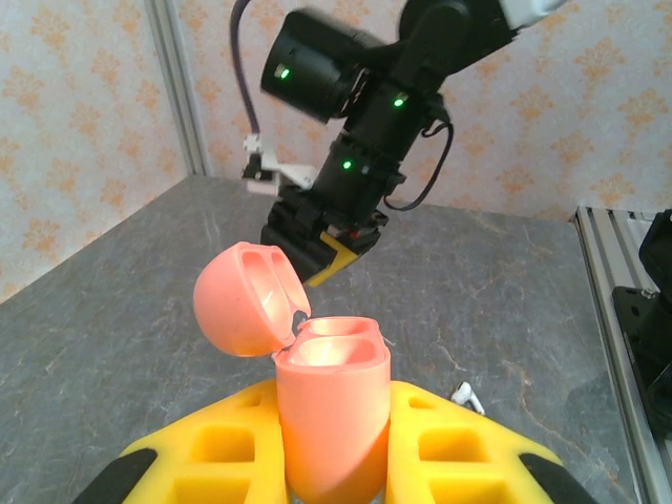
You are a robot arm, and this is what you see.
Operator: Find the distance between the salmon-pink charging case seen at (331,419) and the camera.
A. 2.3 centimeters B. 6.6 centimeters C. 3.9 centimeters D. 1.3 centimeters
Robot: B.
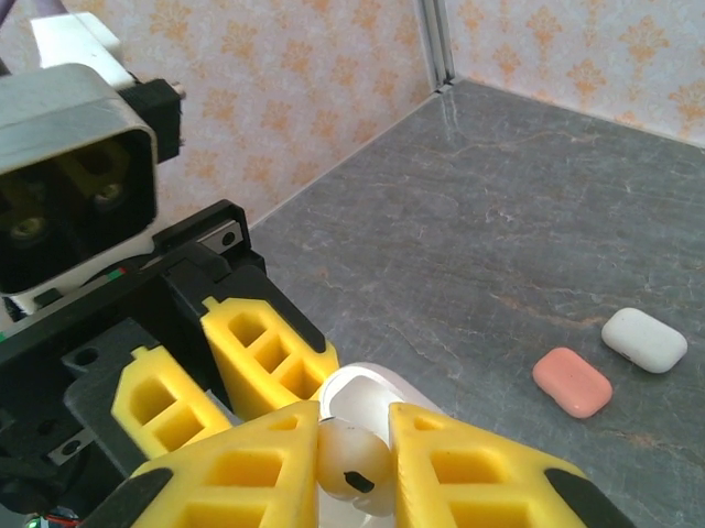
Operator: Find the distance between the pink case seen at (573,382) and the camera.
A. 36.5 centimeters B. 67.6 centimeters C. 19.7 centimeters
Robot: A.
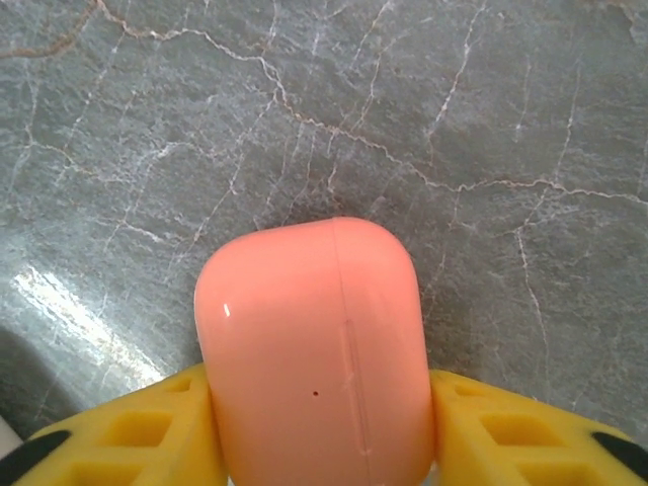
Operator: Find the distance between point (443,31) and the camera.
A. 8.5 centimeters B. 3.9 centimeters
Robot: A.
